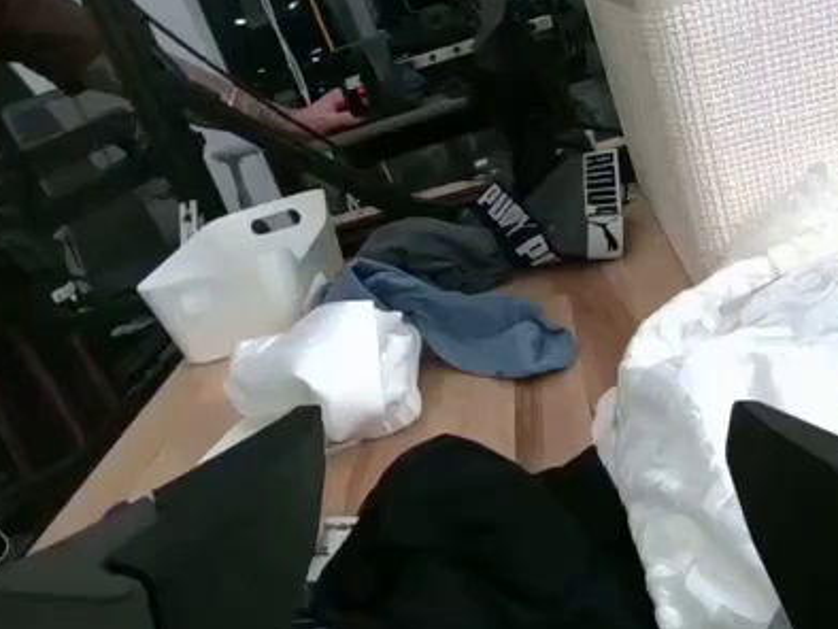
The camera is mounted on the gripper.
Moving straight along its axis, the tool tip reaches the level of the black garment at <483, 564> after 12.6 centimeters.
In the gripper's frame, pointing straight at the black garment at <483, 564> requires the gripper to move down.
